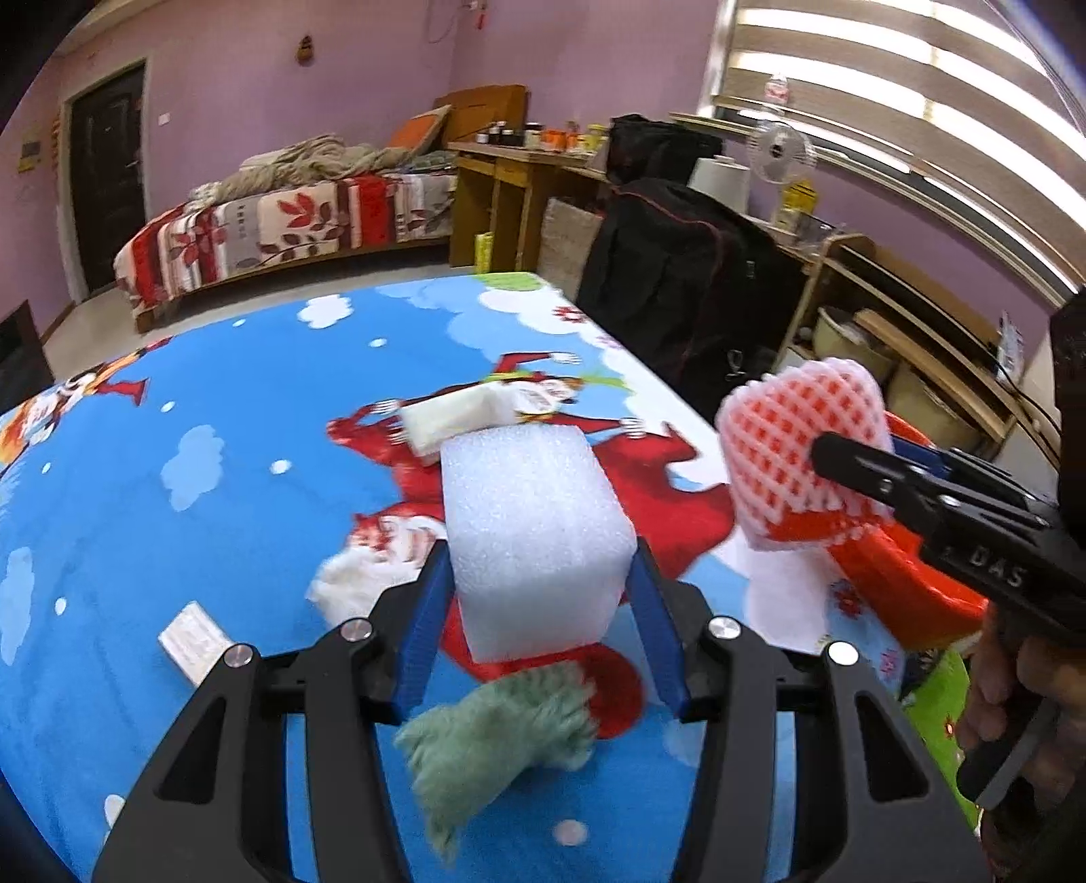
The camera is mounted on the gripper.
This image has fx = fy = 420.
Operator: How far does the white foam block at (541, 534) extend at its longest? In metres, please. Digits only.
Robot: 0.079
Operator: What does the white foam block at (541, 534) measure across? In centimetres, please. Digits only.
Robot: 5.1
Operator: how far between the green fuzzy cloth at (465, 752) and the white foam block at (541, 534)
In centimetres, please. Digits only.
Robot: 7.9
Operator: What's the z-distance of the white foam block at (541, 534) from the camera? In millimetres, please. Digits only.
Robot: 112
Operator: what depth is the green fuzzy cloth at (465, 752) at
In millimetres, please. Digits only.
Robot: 107
